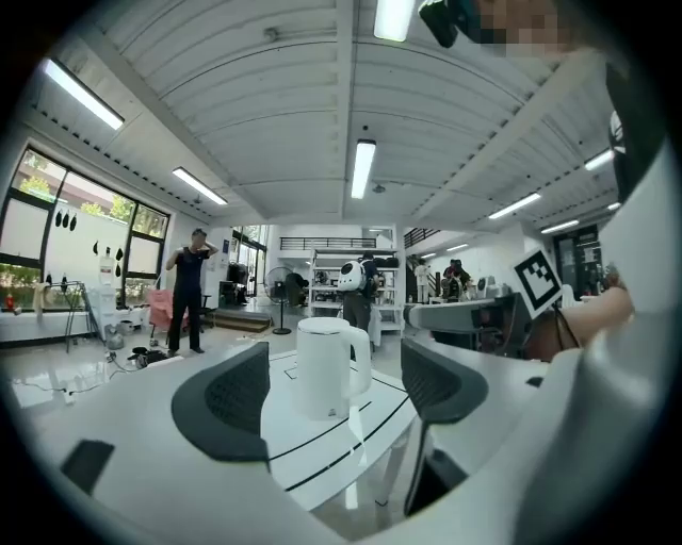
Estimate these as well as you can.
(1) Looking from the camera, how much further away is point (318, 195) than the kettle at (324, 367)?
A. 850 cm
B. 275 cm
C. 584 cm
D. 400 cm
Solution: B. 275 cm
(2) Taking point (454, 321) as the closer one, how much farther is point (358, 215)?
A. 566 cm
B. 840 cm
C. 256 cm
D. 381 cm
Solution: D. 381 cm
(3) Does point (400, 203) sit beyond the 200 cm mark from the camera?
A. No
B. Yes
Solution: B. Yes
